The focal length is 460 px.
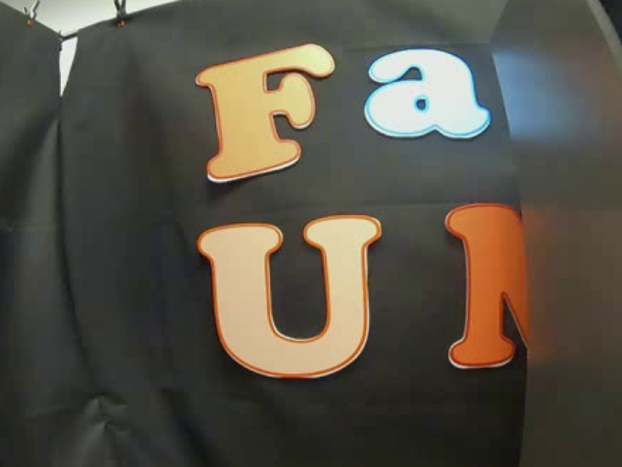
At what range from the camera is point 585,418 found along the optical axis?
38.2cm

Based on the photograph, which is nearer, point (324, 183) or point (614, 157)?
point (614, 157)

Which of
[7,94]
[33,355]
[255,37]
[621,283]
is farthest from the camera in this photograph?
[255,37]

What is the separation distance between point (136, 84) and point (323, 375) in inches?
31.77

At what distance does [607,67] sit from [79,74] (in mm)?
1039

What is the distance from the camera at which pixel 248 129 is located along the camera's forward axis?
2.863 ft

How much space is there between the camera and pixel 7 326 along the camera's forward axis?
0.638 metres

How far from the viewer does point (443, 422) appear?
734 mm

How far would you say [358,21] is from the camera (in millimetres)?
916

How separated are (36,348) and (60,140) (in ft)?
1.694

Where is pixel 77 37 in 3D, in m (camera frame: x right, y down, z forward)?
(-0.577, -0.602, 0.950)

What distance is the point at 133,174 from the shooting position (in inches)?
34.33

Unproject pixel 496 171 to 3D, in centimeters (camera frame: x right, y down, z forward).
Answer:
(34.8, -14.4, 80.5)

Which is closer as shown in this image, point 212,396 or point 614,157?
point 614,157

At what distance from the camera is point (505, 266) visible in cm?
74.6

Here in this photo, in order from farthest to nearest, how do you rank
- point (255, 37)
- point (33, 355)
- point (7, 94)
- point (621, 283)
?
point (255, 37)
point (7, 94)
point (33, 355)
point (621, 283)

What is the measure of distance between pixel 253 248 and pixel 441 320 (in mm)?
371

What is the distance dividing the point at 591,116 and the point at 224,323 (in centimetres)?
69.5

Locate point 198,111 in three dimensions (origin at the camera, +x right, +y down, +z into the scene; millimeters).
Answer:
(-227, -295, 891)

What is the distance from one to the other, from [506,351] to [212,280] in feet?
1.835

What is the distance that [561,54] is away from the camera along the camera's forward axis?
0.408 meters

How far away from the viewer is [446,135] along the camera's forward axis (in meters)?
0.838

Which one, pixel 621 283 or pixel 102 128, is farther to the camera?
pixel 102 128
